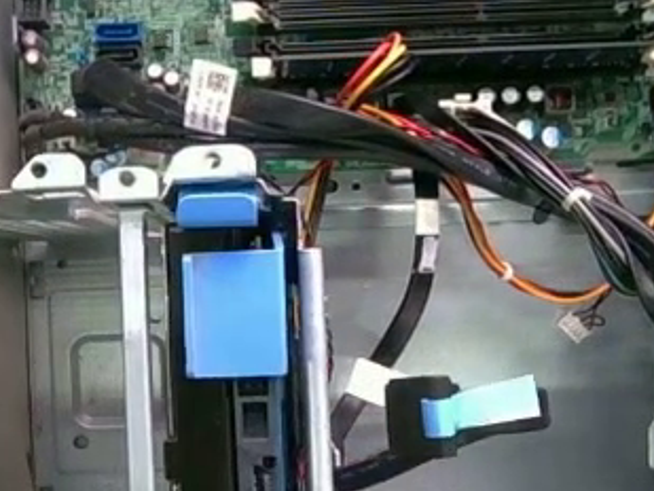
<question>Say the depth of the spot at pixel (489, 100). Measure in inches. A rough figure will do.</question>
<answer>Estimated at 12 in.</answer>
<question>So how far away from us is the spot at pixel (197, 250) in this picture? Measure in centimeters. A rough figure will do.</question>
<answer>It's about 17 cm away.</answer>
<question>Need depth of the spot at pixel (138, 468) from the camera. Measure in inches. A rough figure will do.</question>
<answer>I'd say 7 in.</answer>
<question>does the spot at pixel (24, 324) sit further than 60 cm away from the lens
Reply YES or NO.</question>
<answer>NO</answer>
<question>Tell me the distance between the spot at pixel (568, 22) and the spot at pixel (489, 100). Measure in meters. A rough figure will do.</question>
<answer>The distance is about 0.04 m.</answer>
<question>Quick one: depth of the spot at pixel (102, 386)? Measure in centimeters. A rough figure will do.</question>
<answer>Somewhere near 32 cm.</answer>
